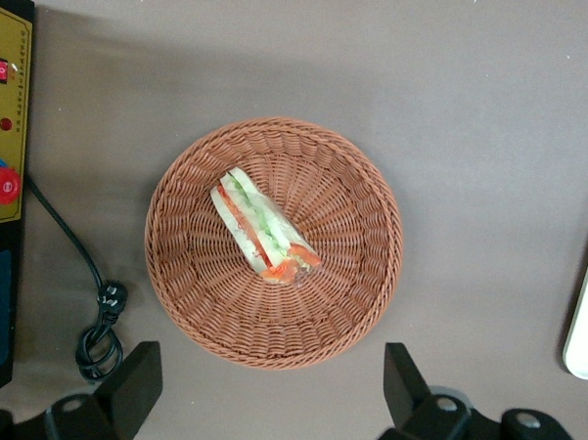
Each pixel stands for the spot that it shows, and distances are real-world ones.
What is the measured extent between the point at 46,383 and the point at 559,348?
701 millimetres

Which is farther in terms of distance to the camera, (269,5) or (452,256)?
(452,256)

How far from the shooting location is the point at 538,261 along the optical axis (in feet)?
1.548

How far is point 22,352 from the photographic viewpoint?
52.6cm

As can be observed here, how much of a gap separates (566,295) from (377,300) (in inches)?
10.32

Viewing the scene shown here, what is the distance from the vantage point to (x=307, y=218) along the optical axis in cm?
45.9

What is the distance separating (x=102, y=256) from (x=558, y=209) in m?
0.583

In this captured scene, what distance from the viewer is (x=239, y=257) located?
1.553ft

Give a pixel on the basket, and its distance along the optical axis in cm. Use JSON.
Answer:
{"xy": [340, 242], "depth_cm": 46.4}

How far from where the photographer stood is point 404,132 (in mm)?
456

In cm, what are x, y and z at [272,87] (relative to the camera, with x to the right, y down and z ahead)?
(-2.5, -15.8, 45.5)

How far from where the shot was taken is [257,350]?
0.461m

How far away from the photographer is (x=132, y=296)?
50.6cm

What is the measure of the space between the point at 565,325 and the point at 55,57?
72.3cm

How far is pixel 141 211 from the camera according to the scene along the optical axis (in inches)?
19.18

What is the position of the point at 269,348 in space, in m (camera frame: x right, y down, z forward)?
(-0.030, 0.159, 0.465)

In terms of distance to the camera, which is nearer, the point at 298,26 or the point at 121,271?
the point at 298,26
